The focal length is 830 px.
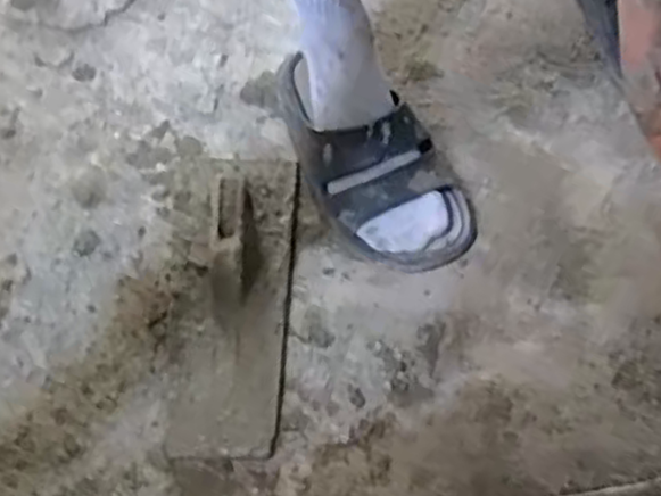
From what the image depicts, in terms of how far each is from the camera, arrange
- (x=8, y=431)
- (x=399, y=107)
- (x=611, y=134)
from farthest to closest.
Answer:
(x=611, y=134) → (x=399, y=107) → (x=8, y=431)

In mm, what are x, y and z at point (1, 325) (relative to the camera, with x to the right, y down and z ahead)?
(-280, 67, 701)

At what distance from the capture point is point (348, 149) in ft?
2.41

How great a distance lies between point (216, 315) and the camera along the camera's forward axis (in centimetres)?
69.7

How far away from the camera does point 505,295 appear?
0.73 metres

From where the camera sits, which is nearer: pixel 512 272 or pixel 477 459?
pixel 477 459

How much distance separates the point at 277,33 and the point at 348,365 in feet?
1.24

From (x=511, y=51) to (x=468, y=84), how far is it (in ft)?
0.20

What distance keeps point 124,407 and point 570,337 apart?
0.38m

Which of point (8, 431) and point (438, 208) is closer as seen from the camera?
point (8, 431)

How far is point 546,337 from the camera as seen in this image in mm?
710

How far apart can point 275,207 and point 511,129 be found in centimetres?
24.4

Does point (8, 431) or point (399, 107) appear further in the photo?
point (399, 107)

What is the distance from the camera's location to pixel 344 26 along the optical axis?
69.6 cm

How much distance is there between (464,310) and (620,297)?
0.448 feet

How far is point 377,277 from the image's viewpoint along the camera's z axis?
0.75 m

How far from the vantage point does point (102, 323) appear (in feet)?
2.33

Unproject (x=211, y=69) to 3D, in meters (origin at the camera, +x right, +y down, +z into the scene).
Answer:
(-0.121, -0.178, 0.861)

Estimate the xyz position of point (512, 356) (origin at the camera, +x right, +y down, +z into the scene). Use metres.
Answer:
(0.154, 0.093, 0.703)

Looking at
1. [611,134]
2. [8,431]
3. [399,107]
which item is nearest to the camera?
[8,431]

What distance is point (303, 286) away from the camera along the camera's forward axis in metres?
0.73

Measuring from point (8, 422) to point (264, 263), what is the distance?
0.25 metres

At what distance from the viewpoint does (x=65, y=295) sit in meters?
0.72
